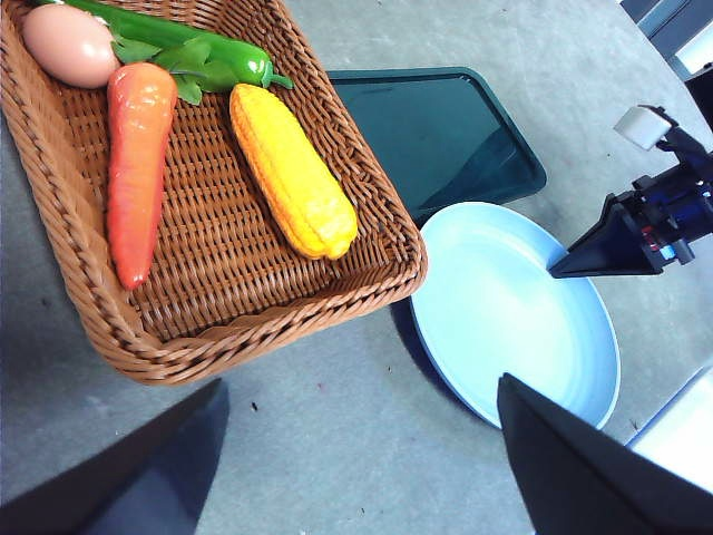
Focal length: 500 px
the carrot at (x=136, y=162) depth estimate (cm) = 28.4
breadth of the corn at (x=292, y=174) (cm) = 4.3
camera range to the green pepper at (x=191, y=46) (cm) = 33.5
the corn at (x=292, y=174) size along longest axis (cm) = 13.7
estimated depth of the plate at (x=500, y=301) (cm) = 42.3
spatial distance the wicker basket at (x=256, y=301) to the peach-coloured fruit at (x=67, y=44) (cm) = 18.6
